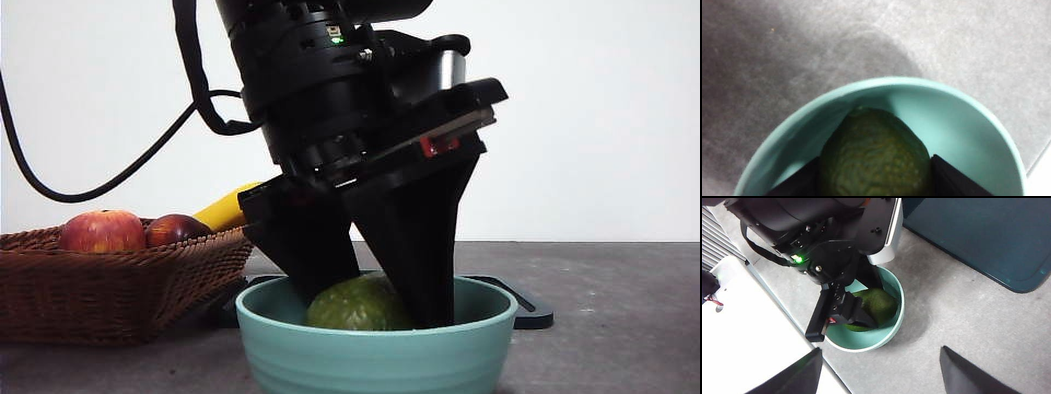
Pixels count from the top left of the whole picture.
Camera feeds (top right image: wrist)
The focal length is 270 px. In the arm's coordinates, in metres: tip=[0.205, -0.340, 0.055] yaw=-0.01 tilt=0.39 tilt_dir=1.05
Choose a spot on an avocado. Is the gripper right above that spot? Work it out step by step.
Avocado: at (876, 177)
Where the gripper would land: (879, 163)
Offset right in the image ~ -0.008 m
Offset up in the image ~ 0.004 m
Image right, in the arm's axes = (cos(yaw), sin(yaw)) = (cos(-0.01), sin(-0.01)) = (1.000, -0.010)
Image up, in the arm's axes = (-sin(yaw), cos(yaw)) = (0.010, 1.000)
Move = offset right * image right + offset up * image up = -0.008 * (1.000, -0.010) + 0.004 * (0.010, 1.000) = (-0.008, 0.004) m
New position = tip + move = (0.205, -0.340) + (-0.008, 0.004) = (0.197, -0.336) m
Length of the move = sqrt((-0.008)**2 + 0.004**2) = 0.009 m
Lined up (within 0.02 m)? 0.009 < 0.02, so yes
